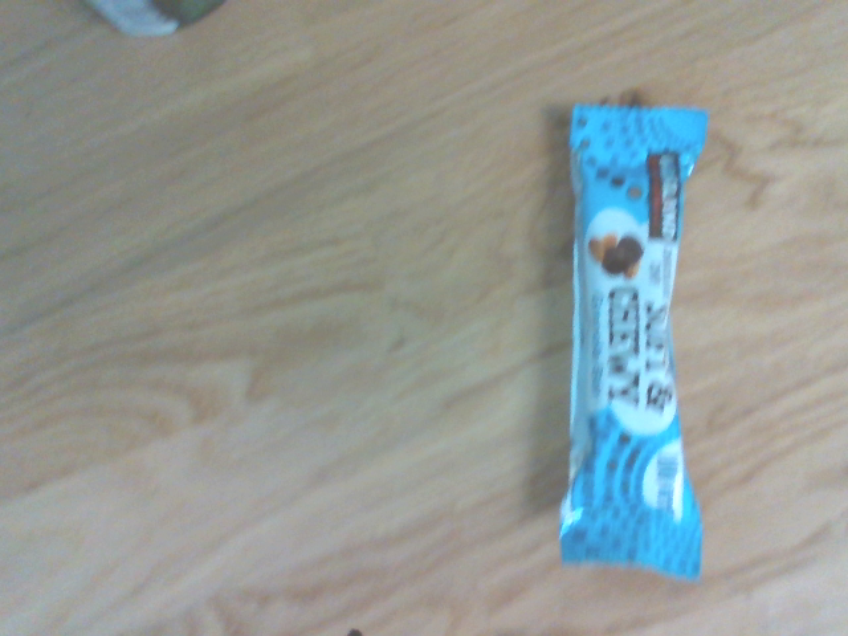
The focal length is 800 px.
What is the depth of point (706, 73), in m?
0.271
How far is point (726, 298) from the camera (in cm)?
26.3
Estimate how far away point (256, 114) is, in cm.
28.4
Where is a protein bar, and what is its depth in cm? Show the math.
Pixel: (636, 339)
Endpoints: (630, 566), (642, 109)
Apparent span = sqrt((642 - 630)^2 + (566 - 109)^2) = 457 px
Real span: about 14.4 cm
Depth = focal length * real span / apparent span = 800 * 14.4 / 457 = 25.2 cm
